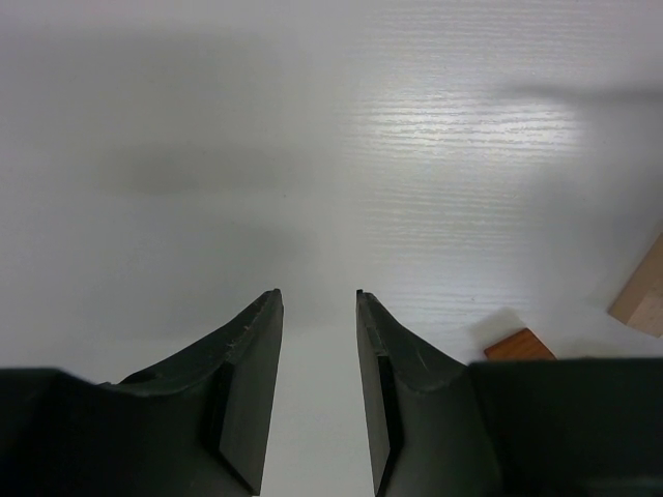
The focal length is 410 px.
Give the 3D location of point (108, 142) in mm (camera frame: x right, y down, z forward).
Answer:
(-112, -52, 198)

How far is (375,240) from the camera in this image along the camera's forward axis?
219mm

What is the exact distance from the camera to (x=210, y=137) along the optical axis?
0.199 meters

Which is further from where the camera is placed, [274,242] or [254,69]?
[274,242]

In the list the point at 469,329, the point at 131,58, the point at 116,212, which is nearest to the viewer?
the point at 131,58

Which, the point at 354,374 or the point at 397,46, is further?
the point at 354,374

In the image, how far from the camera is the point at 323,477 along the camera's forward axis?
27.0 cm

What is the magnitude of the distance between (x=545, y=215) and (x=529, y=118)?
0.053 m

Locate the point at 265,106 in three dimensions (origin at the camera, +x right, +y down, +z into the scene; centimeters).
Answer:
(-3.4, -6.9, 19.5)

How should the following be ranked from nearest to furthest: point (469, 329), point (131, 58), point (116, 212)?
1. point (131, 58)
2. point (116, 212)
3. point (469, 329)

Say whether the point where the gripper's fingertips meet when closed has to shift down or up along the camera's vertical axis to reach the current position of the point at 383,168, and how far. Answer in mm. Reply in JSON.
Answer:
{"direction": "up", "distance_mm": 60}

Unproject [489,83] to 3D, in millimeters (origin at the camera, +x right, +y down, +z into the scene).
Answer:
(75, -80, 195)

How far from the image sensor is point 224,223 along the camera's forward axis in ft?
0.698

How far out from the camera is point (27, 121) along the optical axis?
0.194m

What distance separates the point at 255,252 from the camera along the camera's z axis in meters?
0.218

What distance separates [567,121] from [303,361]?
193 mm

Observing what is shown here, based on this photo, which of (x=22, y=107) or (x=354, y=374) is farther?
(x=354, y=374)

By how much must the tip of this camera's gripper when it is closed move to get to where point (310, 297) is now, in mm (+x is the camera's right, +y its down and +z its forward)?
(-7, 9, 79)

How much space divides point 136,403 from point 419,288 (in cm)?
19.7

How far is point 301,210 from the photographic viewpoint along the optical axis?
8.35 inches

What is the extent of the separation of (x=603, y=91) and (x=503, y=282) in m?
0.108

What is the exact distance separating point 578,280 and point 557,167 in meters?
0.068

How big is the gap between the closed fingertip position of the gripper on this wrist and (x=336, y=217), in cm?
7.4

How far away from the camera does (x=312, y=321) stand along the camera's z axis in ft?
0.764

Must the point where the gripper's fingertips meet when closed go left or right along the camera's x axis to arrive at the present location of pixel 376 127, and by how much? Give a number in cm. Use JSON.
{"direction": "right", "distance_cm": 2.7}

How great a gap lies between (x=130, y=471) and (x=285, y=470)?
0.251 metres

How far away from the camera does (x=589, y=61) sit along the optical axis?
0.635 ft
